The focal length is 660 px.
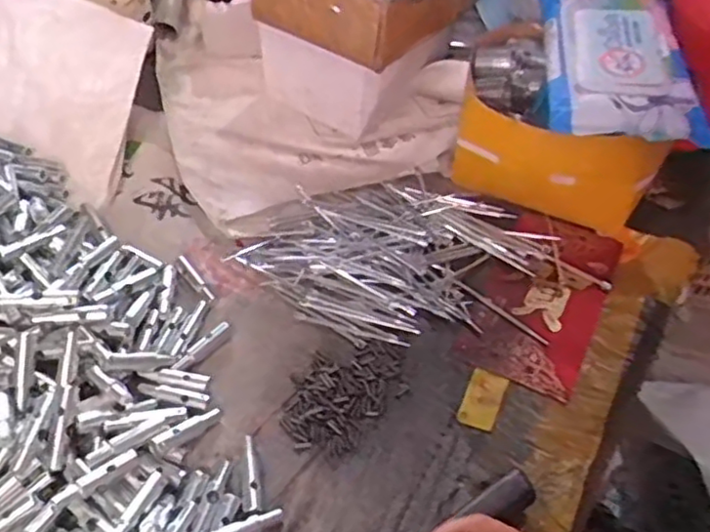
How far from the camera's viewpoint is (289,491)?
1.352 ft

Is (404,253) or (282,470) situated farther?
(404,253)

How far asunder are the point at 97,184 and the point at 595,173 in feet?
1.377

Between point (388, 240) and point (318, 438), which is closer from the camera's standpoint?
point (318, 438)

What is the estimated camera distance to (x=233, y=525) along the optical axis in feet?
1.248

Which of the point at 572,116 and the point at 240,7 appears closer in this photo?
the point at 572,116

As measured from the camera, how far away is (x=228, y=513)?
391 millimetres

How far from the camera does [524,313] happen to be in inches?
19.80

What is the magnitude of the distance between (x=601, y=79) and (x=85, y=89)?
442 millimetres

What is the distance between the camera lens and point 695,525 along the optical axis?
3.258 ft

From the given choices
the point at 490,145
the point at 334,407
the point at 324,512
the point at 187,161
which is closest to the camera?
the point at 324,512

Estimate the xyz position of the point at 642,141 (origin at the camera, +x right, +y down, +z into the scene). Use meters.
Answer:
(0.217, -0.094, 0.493)

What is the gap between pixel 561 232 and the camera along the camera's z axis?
0.564 metres

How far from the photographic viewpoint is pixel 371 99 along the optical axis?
0.584 m

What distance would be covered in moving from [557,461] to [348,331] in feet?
0.558

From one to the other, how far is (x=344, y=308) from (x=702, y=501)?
80.4cm

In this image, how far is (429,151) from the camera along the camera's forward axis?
0.622 meters

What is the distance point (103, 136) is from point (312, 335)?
272mm

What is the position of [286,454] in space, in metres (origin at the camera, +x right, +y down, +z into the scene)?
(-0.045, 0.123, 0.428)

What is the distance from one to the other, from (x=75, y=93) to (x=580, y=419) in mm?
509

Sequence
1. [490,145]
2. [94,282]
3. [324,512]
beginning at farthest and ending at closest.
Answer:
[490,145] > [94,282] > [324,512]

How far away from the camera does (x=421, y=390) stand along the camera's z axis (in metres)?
0.460

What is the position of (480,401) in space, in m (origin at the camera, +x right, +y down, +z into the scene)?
(0.088, 0.094, 0.455)
